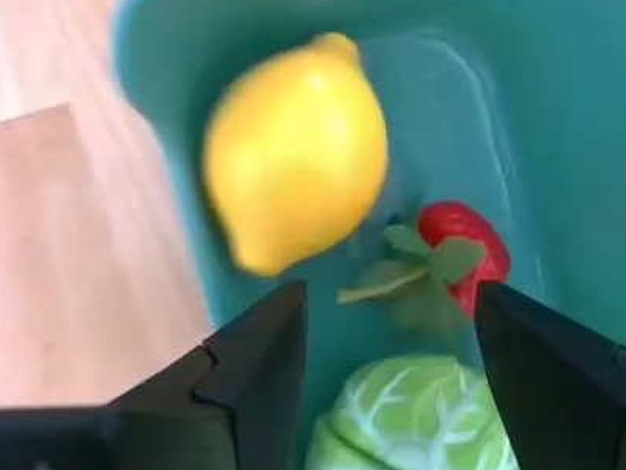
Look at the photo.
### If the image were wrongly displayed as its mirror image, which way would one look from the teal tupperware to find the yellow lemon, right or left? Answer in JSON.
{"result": "right"}

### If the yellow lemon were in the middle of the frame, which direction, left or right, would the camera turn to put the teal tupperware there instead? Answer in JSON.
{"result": "right"}

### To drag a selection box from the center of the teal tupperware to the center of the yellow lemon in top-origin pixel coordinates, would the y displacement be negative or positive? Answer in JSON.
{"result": "positive"}

